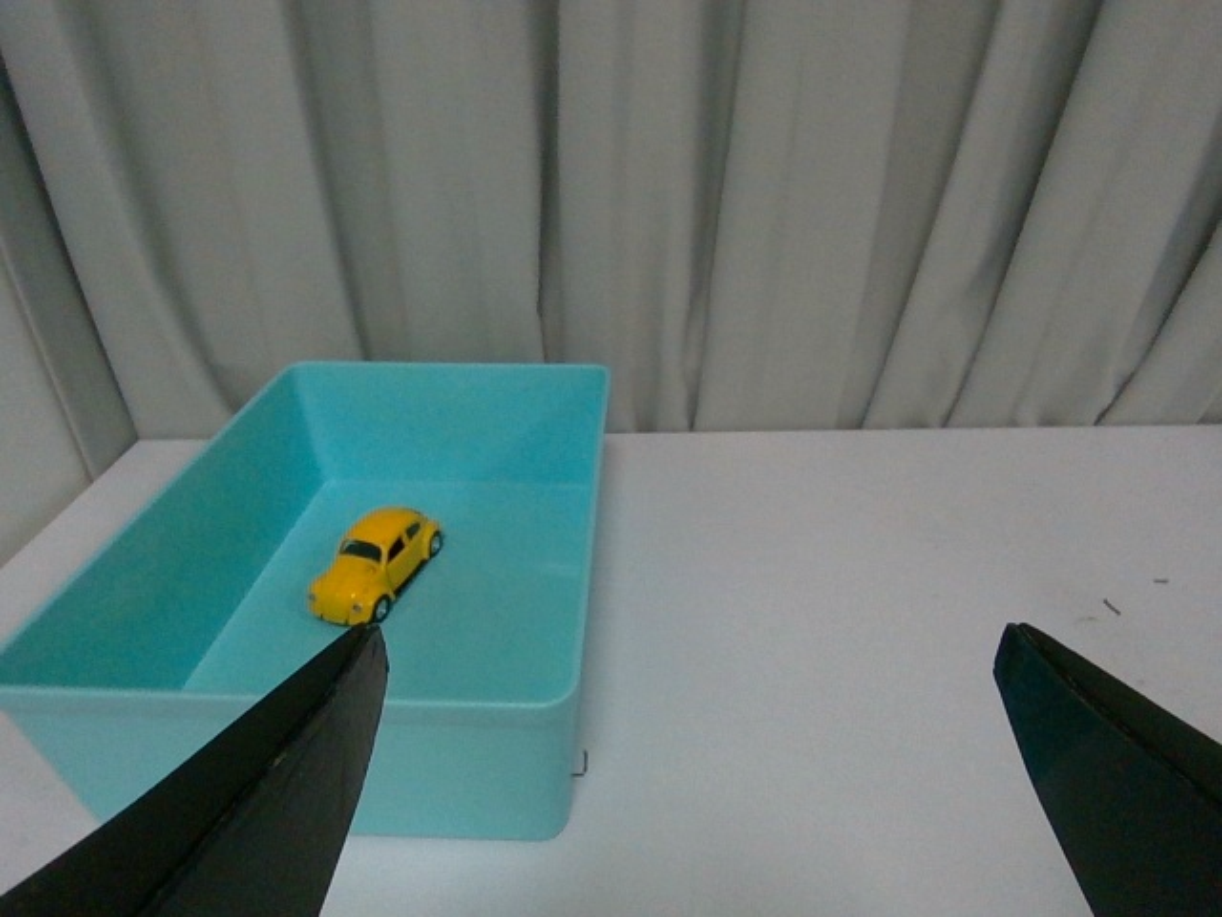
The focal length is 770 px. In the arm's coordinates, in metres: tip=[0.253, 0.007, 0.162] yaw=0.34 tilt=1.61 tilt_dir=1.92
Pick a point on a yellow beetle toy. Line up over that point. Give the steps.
Yellow beetle toy: pixel (377, 562)
Where the gripper would land: below the picture
Offset right in the picture ≈ -0.144 m
Offset up in the picture ≈ 0.295 m
Picture right, in the arm's axes = (cos(yaw), sin(yaw)) = (cos(0.34), sin(0.34)) = (0.943, 0.333)
Picture up, in the arm's axes = (-sin(yaw), cos(yaw)) = (-0.333, 0.943)
Move = offset right · picture right + offset up · picture up = -0.144 · (0.943, 0.333) + 0.295 · (-0.333, 0.943) = (-0.234, 0.230) m
Target = tip + move = (0.253, 0.007) + (-0.234, 0.230) = (0.019, 0.237) m
Length of the move = √((-0.234)² + 0.230²) = 0.328 m
Lined up before the move (within 0.02 m)? 0.328 ≥ 0.02, so no
